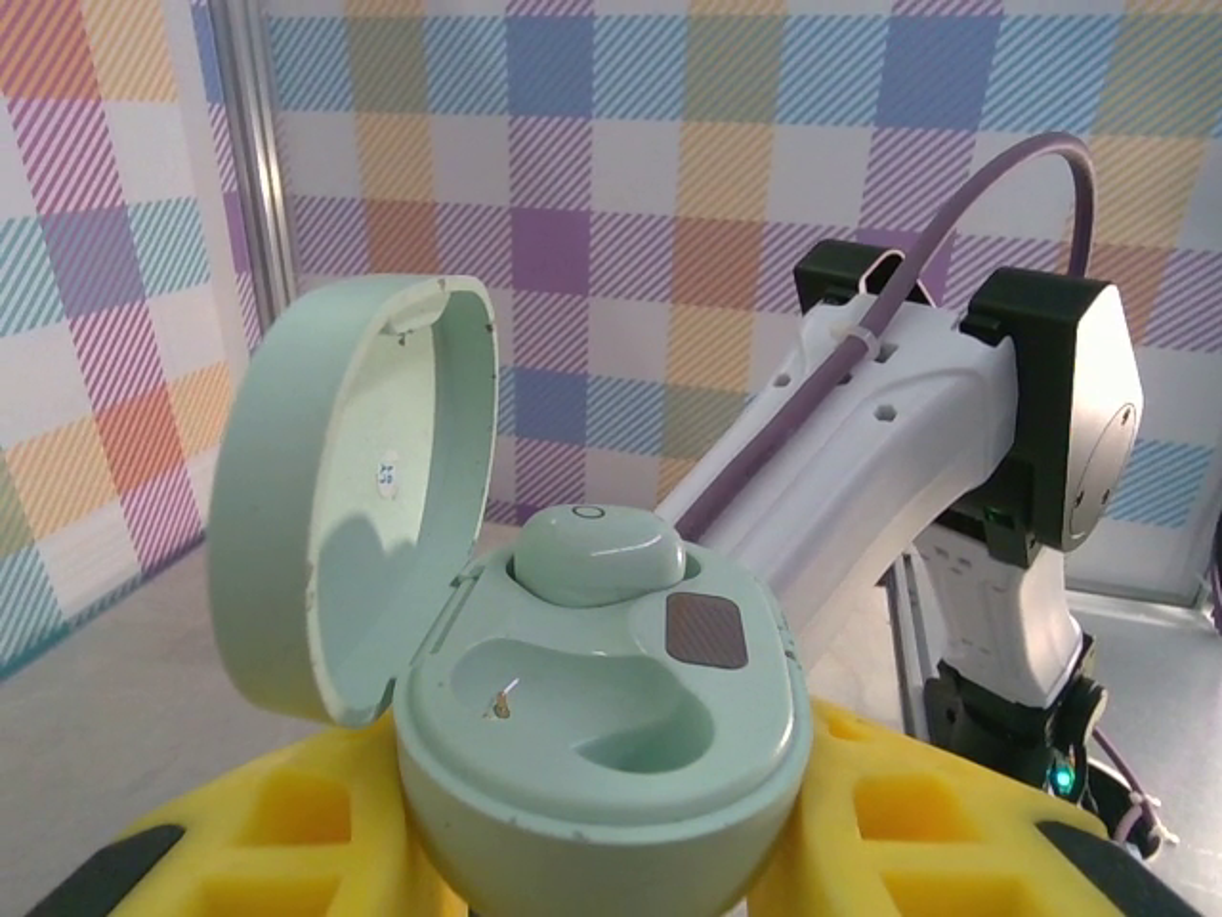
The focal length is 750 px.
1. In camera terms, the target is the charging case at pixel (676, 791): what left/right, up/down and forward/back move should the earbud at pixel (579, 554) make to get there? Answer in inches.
0.3 in right / 0.6 in down / 1.1 in back
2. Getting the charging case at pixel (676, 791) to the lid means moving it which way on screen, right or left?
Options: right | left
left
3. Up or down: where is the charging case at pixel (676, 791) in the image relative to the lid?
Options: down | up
down
